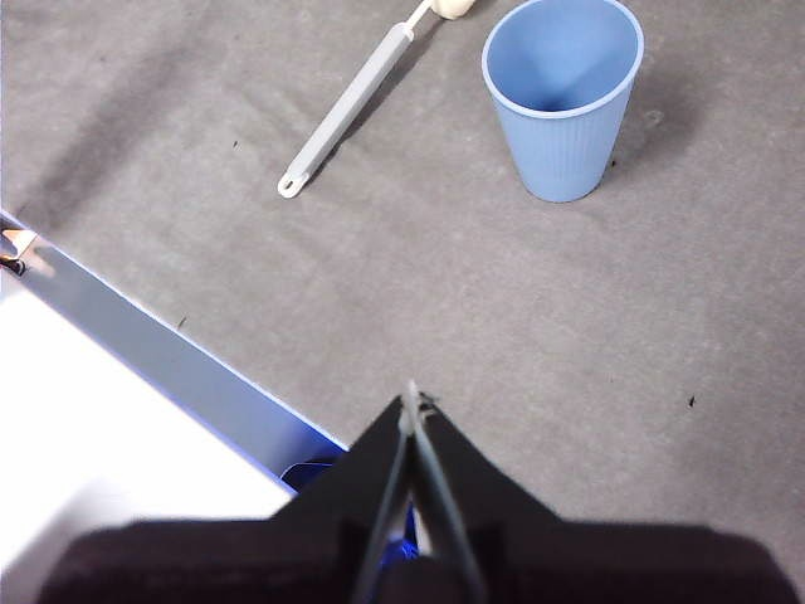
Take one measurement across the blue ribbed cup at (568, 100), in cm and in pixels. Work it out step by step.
True size: about 6.7 cm
Edges: (494, 100), (627, 100)
Apparent size = 627 - 494 = 133 px
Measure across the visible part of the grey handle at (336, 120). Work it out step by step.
True size: about 16.0 cm
Edges: (283, 194), (406, 27)
Apparent size = sqrt((406 - 283)^2 + (194 - 27)^2) = 207 px
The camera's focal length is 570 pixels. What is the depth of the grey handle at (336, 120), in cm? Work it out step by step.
Depth = focal length * true size / apparent size = 570 * 16.0 / 207 = 44.1 cm
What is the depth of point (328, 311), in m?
0.40
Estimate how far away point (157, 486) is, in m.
0.38
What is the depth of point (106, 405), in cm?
41.3
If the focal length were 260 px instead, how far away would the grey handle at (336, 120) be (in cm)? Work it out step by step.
Depth = focal length * true size / apparent size = 260 * 16.0 / 207 = 20.1 cm
